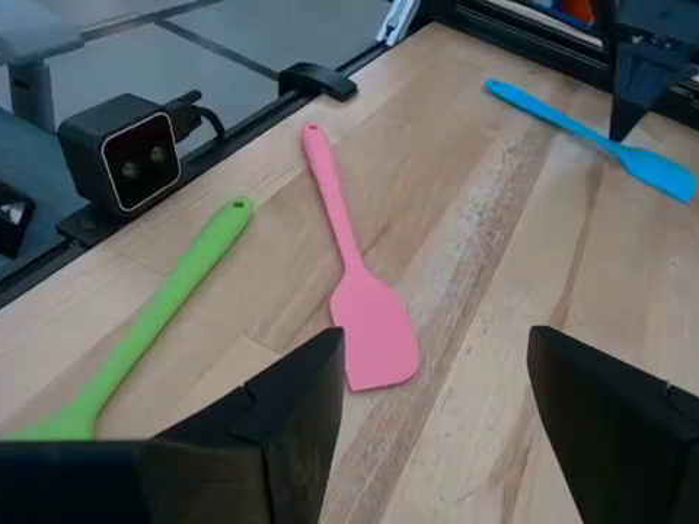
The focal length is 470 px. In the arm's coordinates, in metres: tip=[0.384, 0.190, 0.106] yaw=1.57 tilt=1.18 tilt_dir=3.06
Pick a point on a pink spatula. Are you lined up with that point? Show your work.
Pink spatula: at (356, 286)
Where the gripper would land, going straight down: (366, 509)
Error right in the image ~ -0.011 m
Error up in the image ~ 0.108 m
Image right, in the arm's axes = (cos(yaw), sin(yaw)) = (cos(1.57), sin(1.57)) = (0.001, 1.000)
Image up, in the arm's axes = (-sin(yaw), cos(yaw)) = (-1.000, 0.001)
Move = error right * image right + error up * image up = -0.011 * (0.001, 1.000) + 0.108 * (-1.000, 0.001) = (-0.108, -0.011) m
New position = tip + move = (0.384, 0.190) + (-0.108, -0.011) = (0.276, 0.179) m
Distance to move = sqrt((-0.108)**2 + (-0.011)**2) = 0.109 m
Lined up (within 0.02 m)? 0.109 >= 0.02, so no
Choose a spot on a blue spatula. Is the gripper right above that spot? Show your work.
Blue spatula: at (594, 137)
Where the gripper would land, going straight down: (366, 509)
Error right in the image ~ 0.195 m
Error up in the image ~ 0.323 m
Image right, in the arm's axes = (cos(yaw), sin(yaw)) = (cos(1.57), sin(1.57)) = (0.001, 1.000)
Image up, in the arm's axes = (-sin(yaw), cos(yaw)) = (-1.000, 0.001)
Move = error right * image right + error up * image up = 0.195 * (0.001, 1.000) + 0.323 * (-1.000, 0.001) = (-0.323, 0.195) m
New position = tip + move = (0.384, 0.190) + (-0.323, 0.195) = (0.061, 0.385) m
Distance to move = sqrt((-0.323)**2 + 0.195**2) = 0.377 m
Lined up (within 0.02 m)? 0.377 >= 0.02, so no
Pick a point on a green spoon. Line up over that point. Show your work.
Green spoon: at (147, 338)
Where the gripper would land, going straight down: (366, 509)
Error right in the image ~ -0.101 m
Error up in the image ~ 0.060 m
Image right, in the arm's axes = (cos(yaw), sin(yaw)) = (cos(1.57), sin(1.57)) = (0.001, 1.000)
Image up, in the arm's axes = (-sin(yaw), cos(yaw)) = (-1.000, 0.001)
Move = error right * image right + error up * image up = -0.101 * (0.001, 1.000) + 0.060 * (-1.000, 0.001) = (-0.060, -0.101) m
New position = tip + move = (0.384, 0.190) + (-0.060, -0.101) = (0.324, 0.089) m
Distance to move = sqrt((-0.060)**2 + (-0.101)**2) = 0.117 m
Lined up to begin with (within 0.02 m)? 0.117 >= 0.02, so no
